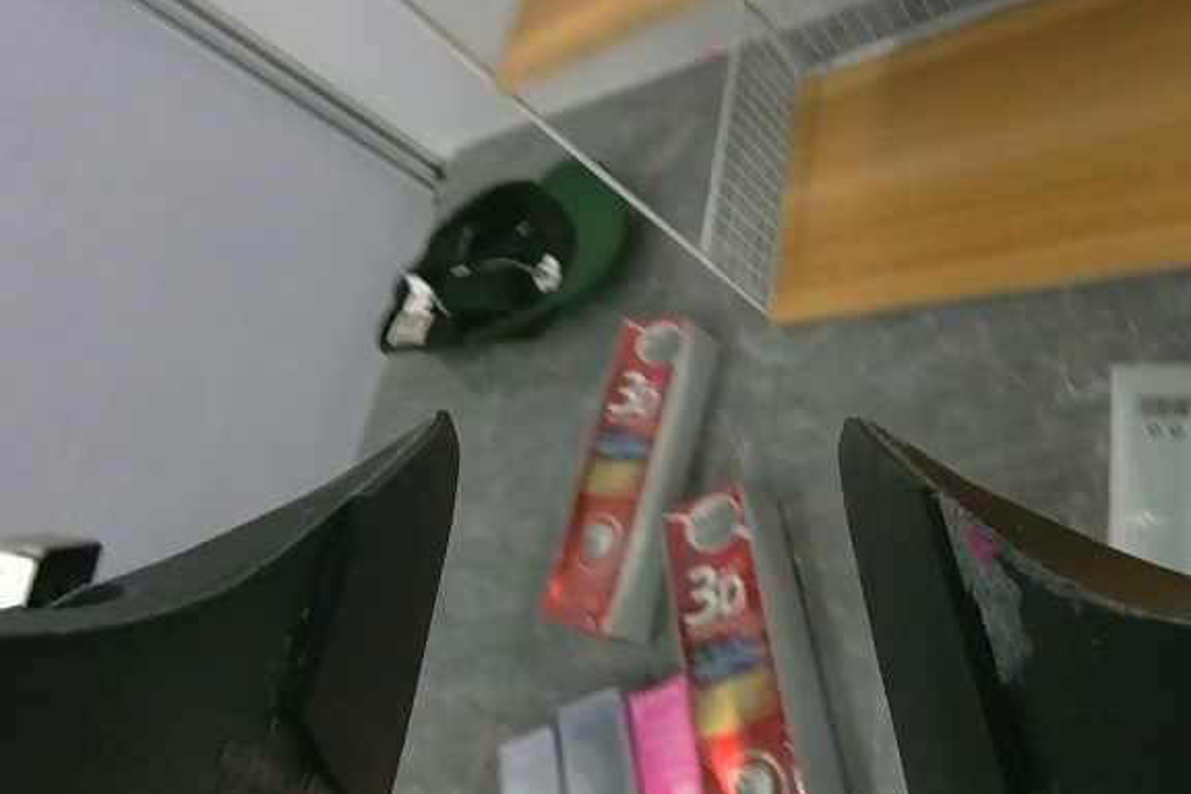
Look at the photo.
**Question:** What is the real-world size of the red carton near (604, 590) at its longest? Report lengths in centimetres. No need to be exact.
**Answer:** I'd say 19 cm.

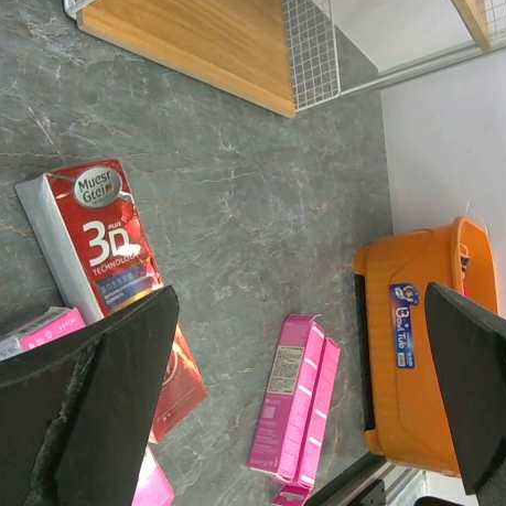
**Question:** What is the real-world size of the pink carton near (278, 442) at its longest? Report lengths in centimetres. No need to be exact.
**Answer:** I'd say 17 cm.

